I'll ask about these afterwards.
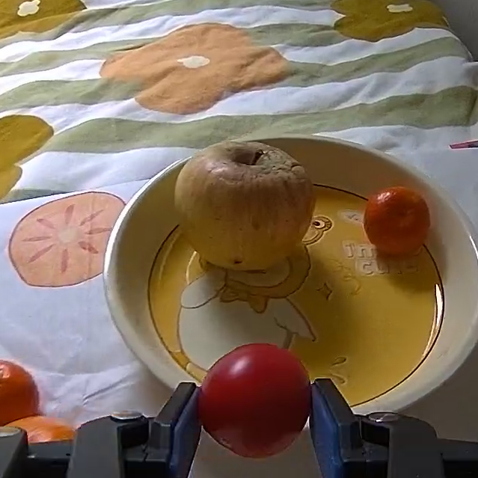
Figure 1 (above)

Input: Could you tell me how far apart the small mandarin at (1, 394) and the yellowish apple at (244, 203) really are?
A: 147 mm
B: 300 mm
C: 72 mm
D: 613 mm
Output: A
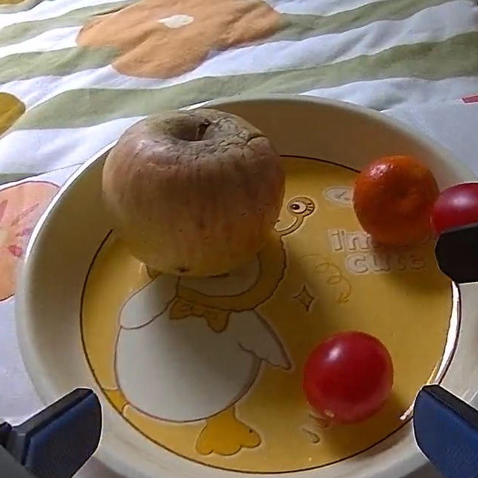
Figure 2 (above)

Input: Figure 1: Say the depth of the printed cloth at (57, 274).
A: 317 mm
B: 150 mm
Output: A
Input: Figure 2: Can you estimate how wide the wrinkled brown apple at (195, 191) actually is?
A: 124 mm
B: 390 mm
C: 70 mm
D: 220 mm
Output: C
